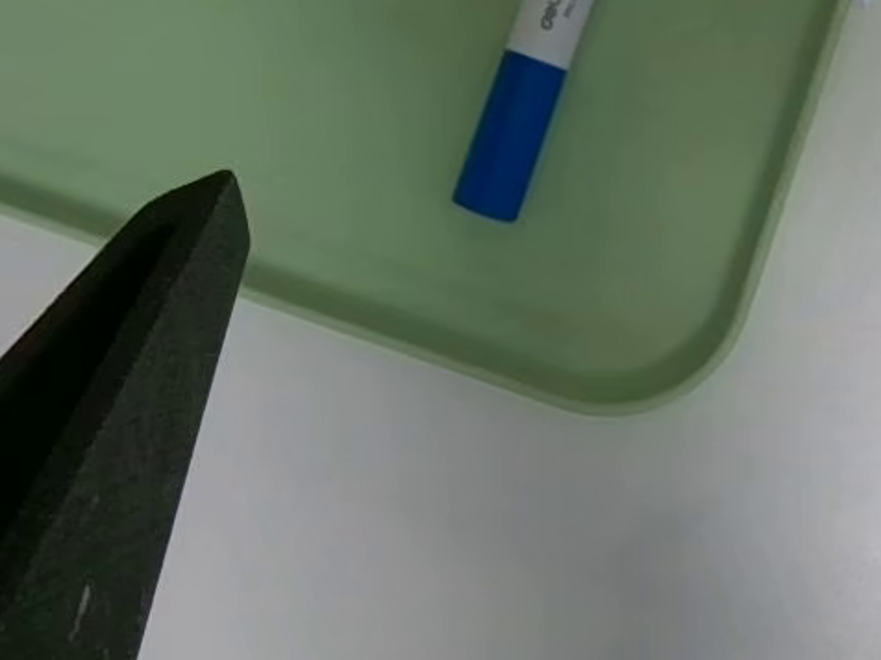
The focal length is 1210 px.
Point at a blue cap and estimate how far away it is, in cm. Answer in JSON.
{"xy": [515, 121], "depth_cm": 27.8}
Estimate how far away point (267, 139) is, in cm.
30.1
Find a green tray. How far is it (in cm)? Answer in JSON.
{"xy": [243, 19], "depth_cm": 30.0}
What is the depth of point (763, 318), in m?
0.29
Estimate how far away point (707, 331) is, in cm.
28.9
